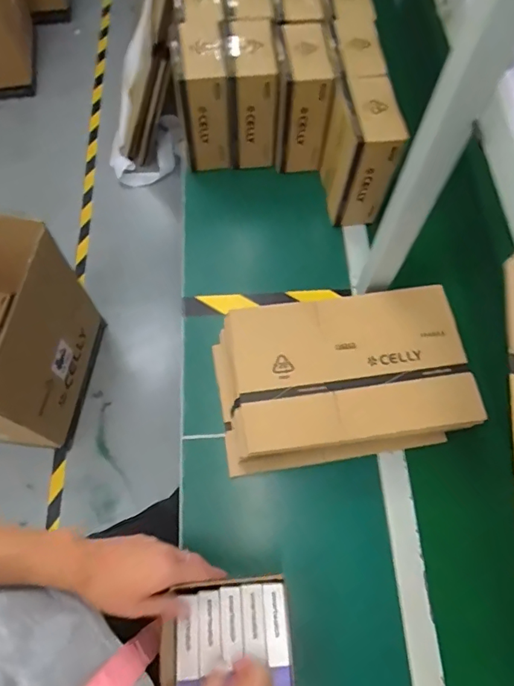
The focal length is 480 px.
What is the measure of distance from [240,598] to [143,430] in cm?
101.9

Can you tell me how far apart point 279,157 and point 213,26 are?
250 mm

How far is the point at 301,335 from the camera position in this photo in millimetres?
706

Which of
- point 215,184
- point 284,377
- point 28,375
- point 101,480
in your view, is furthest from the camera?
point 101,480

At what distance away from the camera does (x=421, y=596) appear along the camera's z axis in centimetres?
66.9

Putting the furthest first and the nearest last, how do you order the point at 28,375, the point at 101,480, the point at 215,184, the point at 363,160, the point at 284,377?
the point at 101,480, the point at 28,375, the point at 215,184, the point at 363,160, the point at 284,377

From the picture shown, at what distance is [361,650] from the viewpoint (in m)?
0.734

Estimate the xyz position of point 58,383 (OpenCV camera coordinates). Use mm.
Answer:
(-566, 116, 1358)

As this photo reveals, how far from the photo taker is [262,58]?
0.809 meters

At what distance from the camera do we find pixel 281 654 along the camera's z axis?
56.3 centimetres

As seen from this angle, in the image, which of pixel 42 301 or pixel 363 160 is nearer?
pixel 363 160

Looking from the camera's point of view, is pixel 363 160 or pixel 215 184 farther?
pixel 215 184

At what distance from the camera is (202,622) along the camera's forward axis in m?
0.571

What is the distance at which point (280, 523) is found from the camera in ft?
2.840

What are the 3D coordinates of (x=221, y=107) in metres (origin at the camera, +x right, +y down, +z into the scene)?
(-0.064, -0.418, 0.846)

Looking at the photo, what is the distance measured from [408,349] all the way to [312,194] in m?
0.485

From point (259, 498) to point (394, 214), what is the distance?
0.544 meters

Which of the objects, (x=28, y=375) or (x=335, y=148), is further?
(x=28, y=375)

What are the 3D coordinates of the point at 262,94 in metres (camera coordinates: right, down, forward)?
(0.010, -0.423, 0.812)

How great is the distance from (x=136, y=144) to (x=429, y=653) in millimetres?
1976

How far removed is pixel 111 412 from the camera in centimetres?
158.3

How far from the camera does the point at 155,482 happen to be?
1452mm

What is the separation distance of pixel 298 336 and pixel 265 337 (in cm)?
4.8
